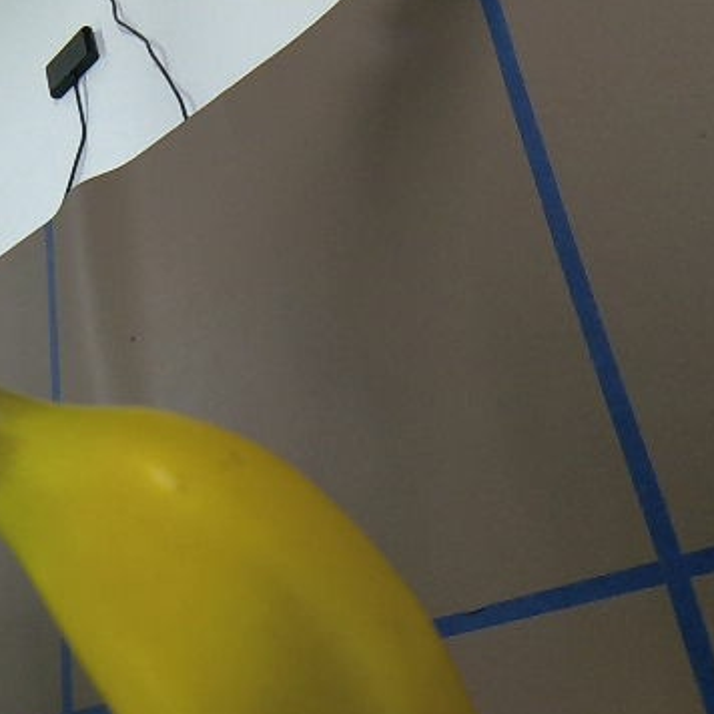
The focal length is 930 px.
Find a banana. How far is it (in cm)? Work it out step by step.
Position in the image: (275, 676)
Opposite edges: (110, 705), (349, 522)
Apparent span = √((349 - 110)² + (705 - 522)²) = 301 px
Physical span ≈ 3.9 cm
Distance = focal length · physical span / apparent span = 930 · 3.9 / 301 = 12.0 cm
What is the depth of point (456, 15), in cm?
53.5
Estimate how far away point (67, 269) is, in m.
0.73
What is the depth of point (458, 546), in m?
0.46
